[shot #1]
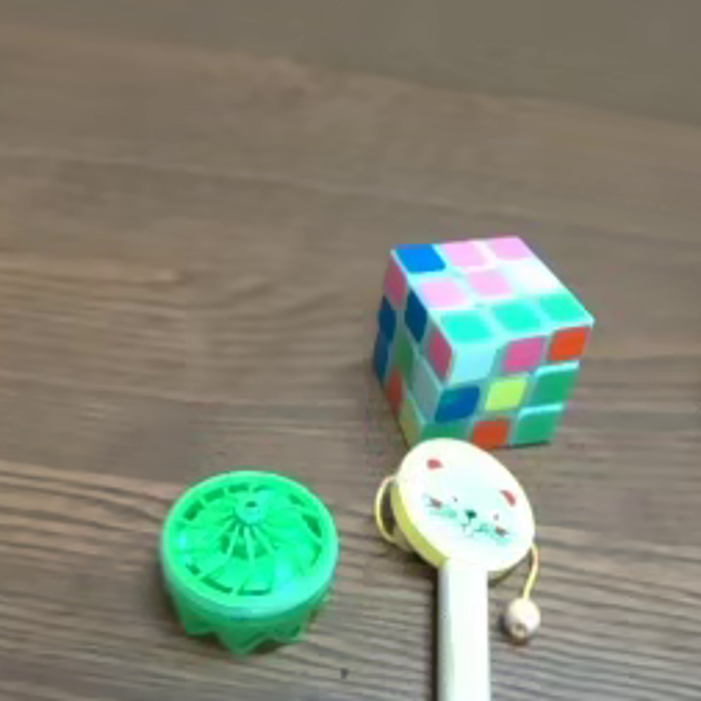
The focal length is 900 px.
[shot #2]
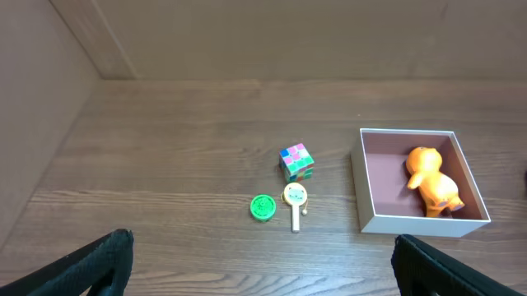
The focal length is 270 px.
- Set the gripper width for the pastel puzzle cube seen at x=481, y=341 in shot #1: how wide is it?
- 7.7 cm
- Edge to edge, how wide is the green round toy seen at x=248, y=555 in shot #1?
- 5.0 cm
